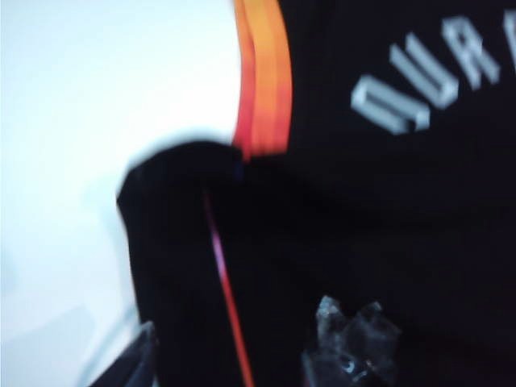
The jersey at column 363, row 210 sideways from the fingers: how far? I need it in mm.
Close to 54 mm right.
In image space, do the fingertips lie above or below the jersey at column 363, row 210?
In the frame, the fingertips are below the jersey at column 363, row 210.
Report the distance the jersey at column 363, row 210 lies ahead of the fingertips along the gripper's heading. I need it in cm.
Around 8.2 cm to go.
